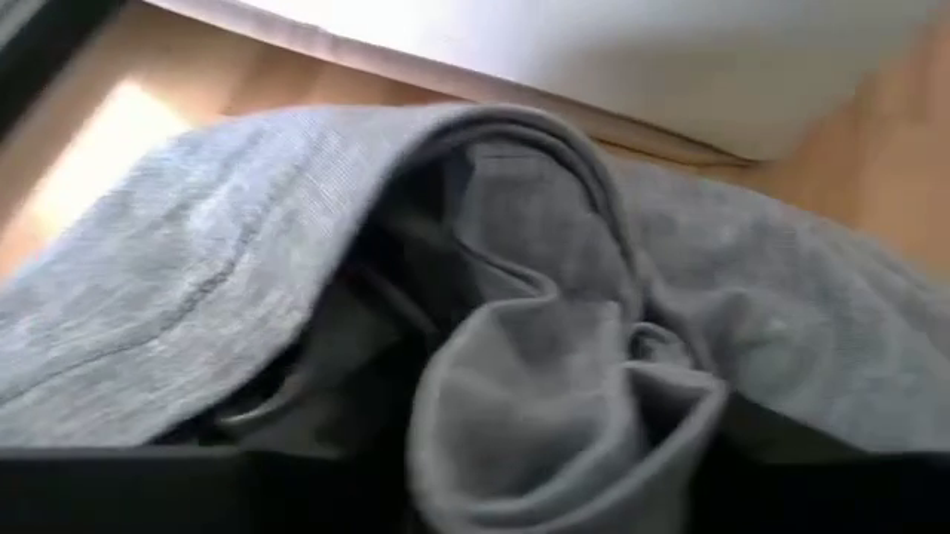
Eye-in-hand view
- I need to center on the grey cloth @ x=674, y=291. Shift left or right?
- My answer: right.
